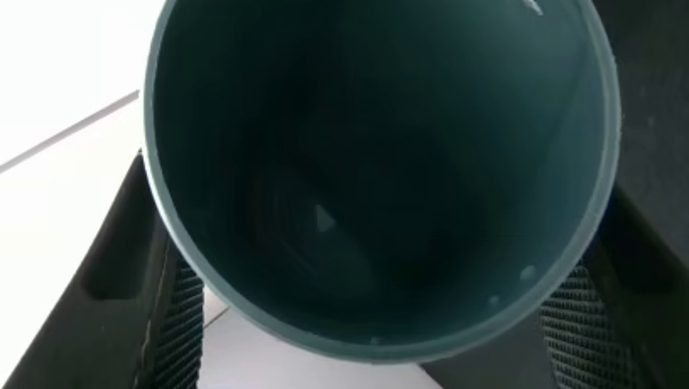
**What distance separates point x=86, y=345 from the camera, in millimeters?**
I'd say 74 millimeters.

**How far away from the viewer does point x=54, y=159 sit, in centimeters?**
44.8 centimeters from the camera.

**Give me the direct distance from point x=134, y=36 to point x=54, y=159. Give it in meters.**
I'd say 0.127 meters.

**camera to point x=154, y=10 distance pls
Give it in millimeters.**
Estimated at 428 millimeters.

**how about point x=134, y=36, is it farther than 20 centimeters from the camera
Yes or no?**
yes

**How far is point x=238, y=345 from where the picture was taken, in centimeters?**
Estimated at 75.4 centimeters.

